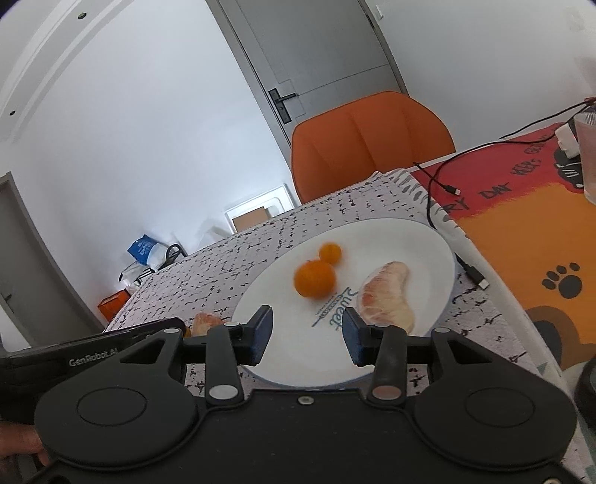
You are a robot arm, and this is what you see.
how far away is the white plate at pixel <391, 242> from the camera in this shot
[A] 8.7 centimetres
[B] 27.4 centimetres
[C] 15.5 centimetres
[B] 27.4 centimetres
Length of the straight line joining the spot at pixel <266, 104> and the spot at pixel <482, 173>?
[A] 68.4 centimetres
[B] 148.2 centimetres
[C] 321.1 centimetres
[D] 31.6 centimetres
[B] 148.2 centimetres
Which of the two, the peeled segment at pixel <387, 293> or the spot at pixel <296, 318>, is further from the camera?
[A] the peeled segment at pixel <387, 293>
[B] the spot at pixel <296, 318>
[B] the spot at pixel <296, 318>
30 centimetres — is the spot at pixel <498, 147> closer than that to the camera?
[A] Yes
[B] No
[B] No
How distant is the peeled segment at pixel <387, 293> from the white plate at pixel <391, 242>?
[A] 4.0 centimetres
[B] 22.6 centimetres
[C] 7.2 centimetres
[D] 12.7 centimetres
[C] 7.2 centimetres
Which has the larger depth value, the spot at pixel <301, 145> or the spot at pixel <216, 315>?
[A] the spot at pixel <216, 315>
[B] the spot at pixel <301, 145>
[B] the spot at pixel <301, 145>
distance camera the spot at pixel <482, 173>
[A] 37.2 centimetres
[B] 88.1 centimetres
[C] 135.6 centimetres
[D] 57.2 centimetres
[A] 37.2 centimetres
